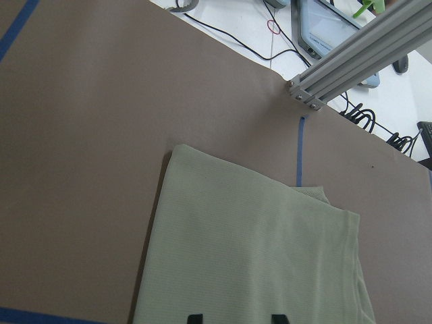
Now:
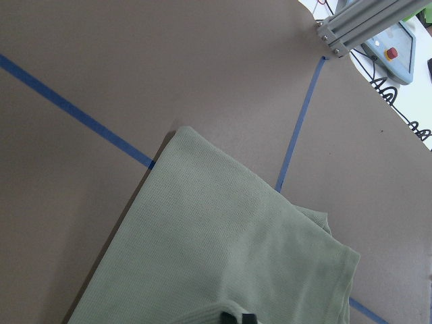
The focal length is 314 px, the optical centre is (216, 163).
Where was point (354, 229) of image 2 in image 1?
[376, 290]
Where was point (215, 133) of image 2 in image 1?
[226, 264]
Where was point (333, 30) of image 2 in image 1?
[306, 90]
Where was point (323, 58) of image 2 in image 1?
[302, 118]
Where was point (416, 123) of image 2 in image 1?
[397, 133]
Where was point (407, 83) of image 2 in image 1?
[375, 86]
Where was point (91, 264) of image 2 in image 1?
out of view
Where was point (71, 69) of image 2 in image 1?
[62, 275]
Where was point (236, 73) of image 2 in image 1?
[227, 182]
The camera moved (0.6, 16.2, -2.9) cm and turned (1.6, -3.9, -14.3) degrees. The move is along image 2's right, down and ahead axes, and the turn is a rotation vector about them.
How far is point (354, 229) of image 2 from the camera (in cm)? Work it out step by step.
In image 1: (376, 290)
Lens distortion: small
Corrected for the turn = (376, 290) rotated by (-1.6, 3.9, 14.3) degrees = (366, 345)
Disparity in y = 345 - 229 = 116 px
Pixels from centre = 345 - 163 = 182 px
Depth = (focal length × move down - pixels from centre × move ahead) / disparity = (314 × 16.2 - 182 × (-2.9)) / 116 = (5086.8 - (-527.8)) / 116 = 5614.6 / 116 = 48.4 cm
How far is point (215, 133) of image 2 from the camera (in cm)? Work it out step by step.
In image 1: (226, 264)
Lens distortion: small
Corrected for the turn = (226, 264) rotated by (-1.6, 3.9, 14.3) degrees = (221, 276)
Disparity in y = 276 - 133 = 143 px
Pixels from centre = 276 - 163 = 113 px
Depth = (focal length × move down - pixels from centre × move ahead) / disparity = (314 × 16.2 - 113 × (-2.9)) / 143 = (5086.8 - (-327.7)) / 143 = 5414.5 / 143 = 37.9 cm
